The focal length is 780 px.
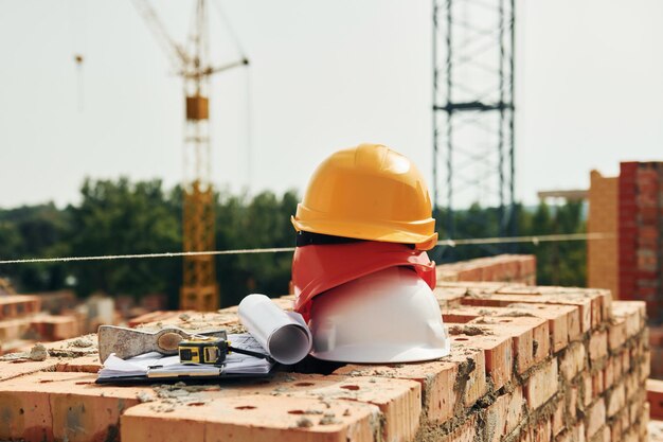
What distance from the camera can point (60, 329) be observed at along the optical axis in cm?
1155

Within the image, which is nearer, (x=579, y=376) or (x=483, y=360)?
(x=483, y=360)

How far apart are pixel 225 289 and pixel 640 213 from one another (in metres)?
37.7

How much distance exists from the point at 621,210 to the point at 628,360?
5.64 meters

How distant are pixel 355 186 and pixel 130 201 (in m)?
47.5

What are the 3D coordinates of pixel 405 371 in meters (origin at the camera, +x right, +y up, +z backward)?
(0.24, -0.49, -2.53)

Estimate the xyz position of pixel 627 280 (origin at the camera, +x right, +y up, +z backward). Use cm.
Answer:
(410, -82, -1073)

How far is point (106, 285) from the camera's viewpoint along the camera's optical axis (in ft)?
154

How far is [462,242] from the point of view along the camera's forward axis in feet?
24.3

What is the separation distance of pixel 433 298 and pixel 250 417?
1.11 m

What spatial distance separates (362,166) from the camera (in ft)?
9.25

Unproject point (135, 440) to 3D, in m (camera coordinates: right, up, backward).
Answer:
(-0.51, -0.57, -2.02)

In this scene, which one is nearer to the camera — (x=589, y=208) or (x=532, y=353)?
(x=532, y=353)

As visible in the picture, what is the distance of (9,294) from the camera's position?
27.7 meters

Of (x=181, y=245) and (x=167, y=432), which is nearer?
(x=167, y=432)

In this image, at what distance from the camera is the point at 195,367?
2.42 m

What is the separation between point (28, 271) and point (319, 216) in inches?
2008

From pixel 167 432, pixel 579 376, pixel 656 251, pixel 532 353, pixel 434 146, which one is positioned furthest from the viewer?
pixel 434 146

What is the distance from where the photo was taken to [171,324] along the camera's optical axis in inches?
140

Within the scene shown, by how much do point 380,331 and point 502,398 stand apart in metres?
0.71

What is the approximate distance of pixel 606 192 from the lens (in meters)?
13.2

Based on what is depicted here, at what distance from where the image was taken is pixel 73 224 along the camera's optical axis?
50.8 meters

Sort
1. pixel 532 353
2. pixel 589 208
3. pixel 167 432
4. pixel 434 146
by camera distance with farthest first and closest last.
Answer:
pixel 434 146 > pixel 589 208 > pixel 532 353 > pixel 167 432
